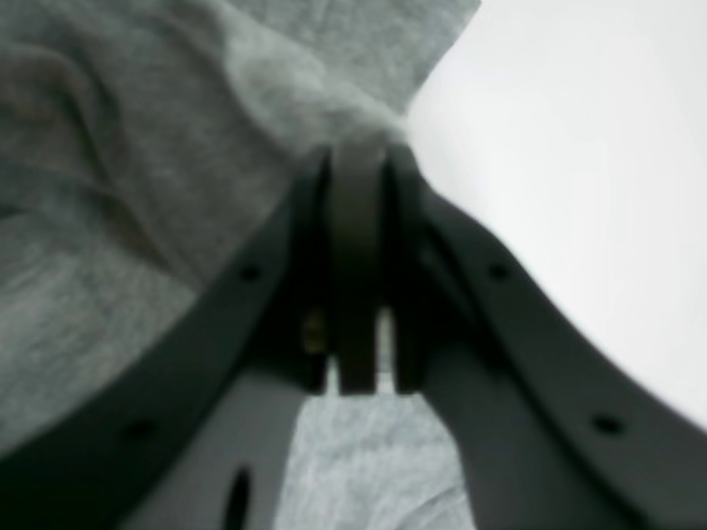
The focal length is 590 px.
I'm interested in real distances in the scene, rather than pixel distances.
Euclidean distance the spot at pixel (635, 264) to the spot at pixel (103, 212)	24 centimeters
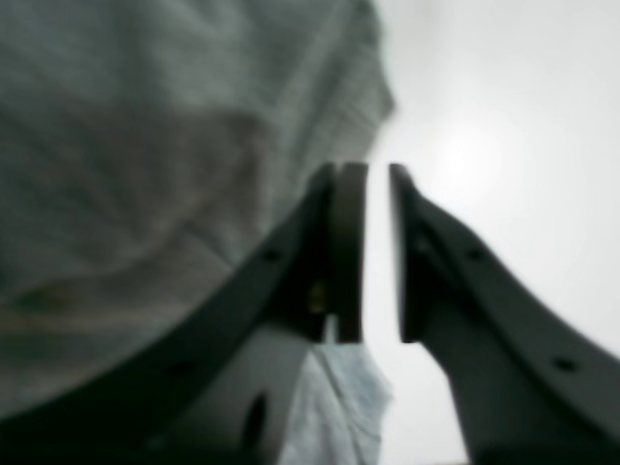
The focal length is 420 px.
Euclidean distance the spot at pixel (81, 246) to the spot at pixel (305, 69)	10 centimeters
